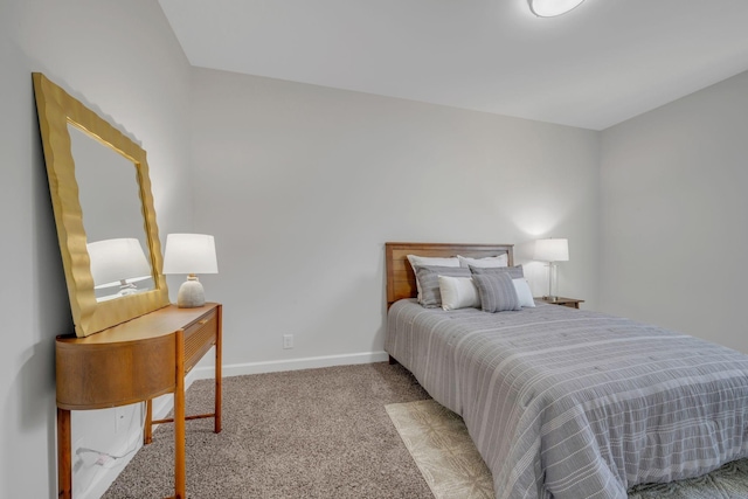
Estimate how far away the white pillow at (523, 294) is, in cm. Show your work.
Opposite edges: (519, 278), (528, 307)
Real size ≈ 26.6 cm
Apparent size = √((528 - 519)² + (307 - 278)²) = 30 px
Focal length ≈ 300 px
Depth = focal length · real size / apparent size = 300 · 26.6 / 30 = 266.0 cm
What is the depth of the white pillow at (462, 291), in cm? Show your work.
Opposite edges: (440, 293), (478, 293)
Real size ≈ 31.6 cm
Apparent size = 478 - 440 = 38 px
Depth = focal length · real size / apparent size = 300 · 31.6 / 38 = 249.5 cm
